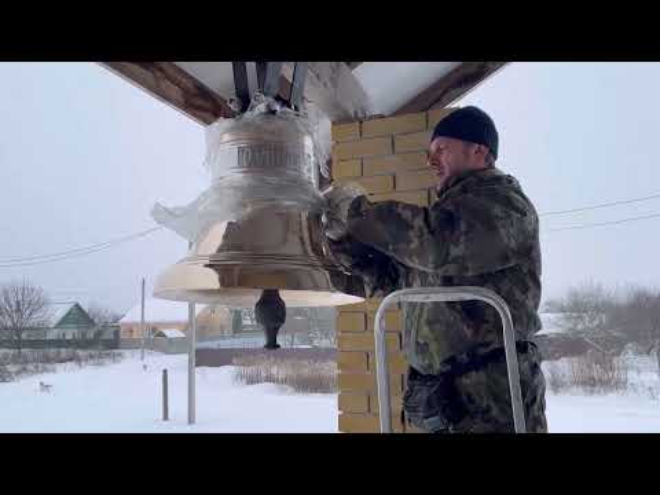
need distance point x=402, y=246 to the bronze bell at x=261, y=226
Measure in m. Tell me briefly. approx 0.41 meters
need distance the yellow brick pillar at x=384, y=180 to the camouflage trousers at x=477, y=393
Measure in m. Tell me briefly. approx 1.45 meters
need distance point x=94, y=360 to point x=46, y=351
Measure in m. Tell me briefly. approx 0.31 meters
